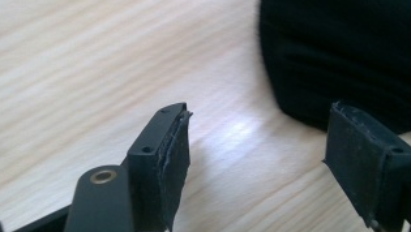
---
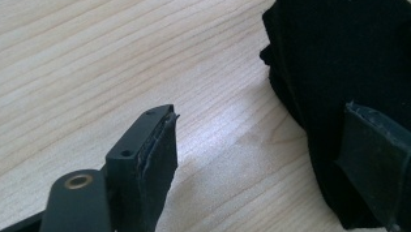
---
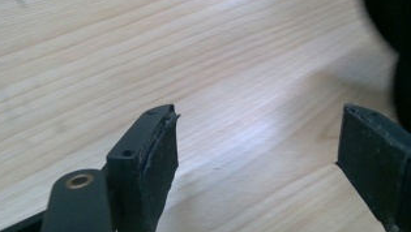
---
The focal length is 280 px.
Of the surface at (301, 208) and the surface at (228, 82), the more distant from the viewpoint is the surface at (228, 82).
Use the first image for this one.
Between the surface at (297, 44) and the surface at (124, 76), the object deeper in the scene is the surface at (124, 76).
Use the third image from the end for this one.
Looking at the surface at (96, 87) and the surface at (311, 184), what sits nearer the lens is the surface at (311, 184).
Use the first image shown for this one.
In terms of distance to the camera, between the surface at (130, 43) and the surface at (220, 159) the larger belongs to the surface at (130, 43).
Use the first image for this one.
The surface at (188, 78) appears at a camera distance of 14 cm.
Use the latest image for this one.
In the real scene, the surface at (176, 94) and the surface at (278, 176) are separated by 7 cm, point to point.
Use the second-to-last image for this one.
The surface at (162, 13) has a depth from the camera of 17 cm.
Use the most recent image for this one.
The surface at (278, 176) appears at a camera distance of 14 cm.
